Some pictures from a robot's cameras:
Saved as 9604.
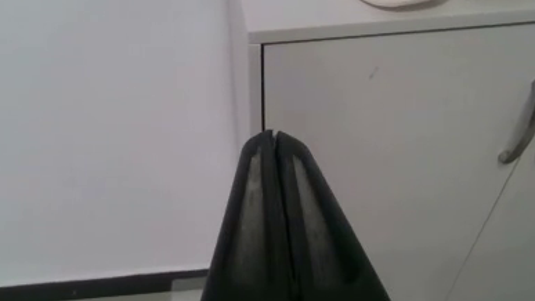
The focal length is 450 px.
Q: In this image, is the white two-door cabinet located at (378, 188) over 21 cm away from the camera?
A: Yes.
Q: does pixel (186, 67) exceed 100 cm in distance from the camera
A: No.
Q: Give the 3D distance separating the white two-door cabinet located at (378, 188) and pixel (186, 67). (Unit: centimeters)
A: 30.7
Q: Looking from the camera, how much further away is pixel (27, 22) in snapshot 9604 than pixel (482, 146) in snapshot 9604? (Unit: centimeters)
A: 13.1
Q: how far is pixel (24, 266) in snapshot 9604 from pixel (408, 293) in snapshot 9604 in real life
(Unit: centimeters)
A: 66.9
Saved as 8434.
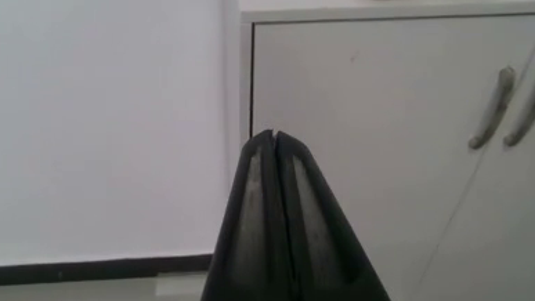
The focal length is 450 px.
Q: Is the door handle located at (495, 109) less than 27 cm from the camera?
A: No.
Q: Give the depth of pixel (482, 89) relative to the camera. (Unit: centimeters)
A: 39.5
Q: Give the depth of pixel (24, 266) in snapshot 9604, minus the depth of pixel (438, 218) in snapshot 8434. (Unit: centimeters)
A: 29.1
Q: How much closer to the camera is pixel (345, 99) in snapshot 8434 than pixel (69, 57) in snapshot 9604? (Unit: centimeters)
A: 18.0
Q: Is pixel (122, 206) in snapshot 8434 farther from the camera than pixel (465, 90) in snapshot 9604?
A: Yes.
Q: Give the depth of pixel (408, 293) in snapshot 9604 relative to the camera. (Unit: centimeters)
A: 54.0
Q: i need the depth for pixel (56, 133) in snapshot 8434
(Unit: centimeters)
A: 66.4
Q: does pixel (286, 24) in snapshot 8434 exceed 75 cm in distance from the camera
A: No.
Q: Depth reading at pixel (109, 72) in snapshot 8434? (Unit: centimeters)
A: 61.5
